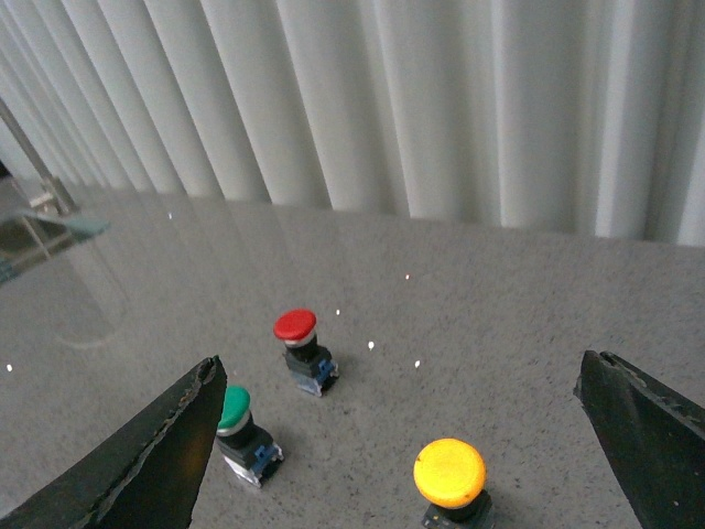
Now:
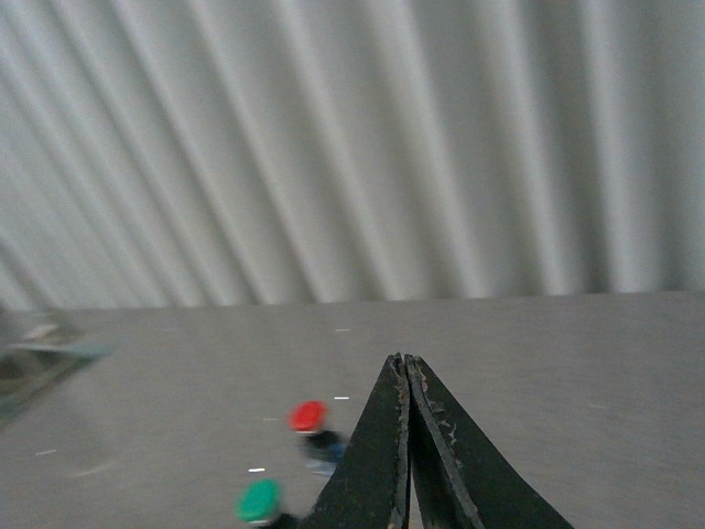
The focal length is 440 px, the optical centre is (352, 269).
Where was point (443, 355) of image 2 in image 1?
[459, 282]
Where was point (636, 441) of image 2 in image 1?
hidden
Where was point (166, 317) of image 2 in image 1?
[171, 204]
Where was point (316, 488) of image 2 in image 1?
[297, 401]
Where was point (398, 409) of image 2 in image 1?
on the gripper
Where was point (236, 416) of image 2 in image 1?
[225, 312]
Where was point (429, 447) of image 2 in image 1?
on the gripper
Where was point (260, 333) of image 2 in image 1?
[264, 232]
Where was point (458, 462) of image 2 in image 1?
on the gripper
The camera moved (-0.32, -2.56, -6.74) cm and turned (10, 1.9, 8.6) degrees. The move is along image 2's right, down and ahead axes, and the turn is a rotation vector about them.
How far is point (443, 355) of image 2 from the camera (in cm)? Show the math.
Same point in image 1: (459, 282)
Lens distortion: small
With the camera's turn undone = (459, 282) rotated by (-10, -1.9, -8.6) degrees = (452, 344)
Parallax in y = 344 - 355 = -11 px
Pixels from centre = 344 - 269 = 75 px
Depth = (focal length · move down - pixels from centre · move ahead) / parallax = (440 · (-2.56) - 75 · (-6.74)) / (-11) = (-1126.4 - (-505.5)) / (-11) = -620.9 / (-11) = 56.4 cm
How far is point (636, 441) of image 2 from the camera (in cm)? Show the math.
Same point in image 1: hidden, so can't triangulate
Depth ≈ 37.6 cm
